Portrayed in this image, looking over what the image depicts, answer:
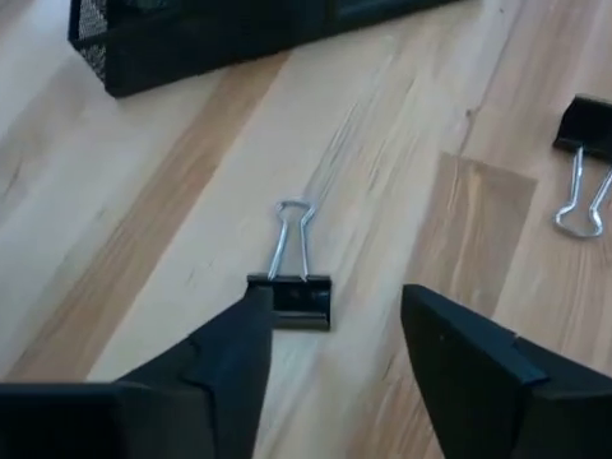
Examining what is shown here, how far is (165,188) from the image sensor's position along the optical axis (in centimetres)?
19.5

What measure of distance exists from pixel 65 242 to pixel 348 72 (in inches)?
6.29

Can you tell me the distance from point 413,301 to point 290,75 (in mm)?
155

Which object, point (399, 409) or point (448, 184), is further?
point (448, 184)

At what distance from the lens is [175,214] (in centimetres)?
18.8

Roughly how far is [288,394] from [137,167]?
0.429 ft

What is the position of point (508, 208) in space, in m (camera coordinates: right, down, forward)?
(0.081, -0.008, 0.166)

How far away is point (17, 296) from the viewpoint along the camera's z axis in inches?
7.20

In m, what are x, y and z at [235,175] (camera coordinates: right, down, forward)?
(-0.033, -0.025, 0.192)

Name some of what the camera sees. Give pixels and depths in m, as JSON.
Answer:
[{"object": "black binder clip", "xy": [300, 296], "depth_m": 0.159}]

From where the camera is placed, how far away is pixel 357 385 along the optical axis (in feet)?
0.481

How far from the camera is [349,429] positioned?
14.1 centimetres

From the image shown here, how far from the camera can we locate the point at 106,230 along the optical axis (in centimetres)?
19.0

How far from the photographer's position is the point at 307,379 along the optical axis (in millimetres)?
150

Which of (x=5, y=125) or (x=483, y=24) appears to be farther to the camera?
(x=5, y=125)

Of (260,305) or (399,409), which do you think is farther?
(399,409)

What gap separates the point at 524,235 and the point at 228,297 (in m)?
0.119

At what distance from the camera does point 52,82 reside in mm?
239
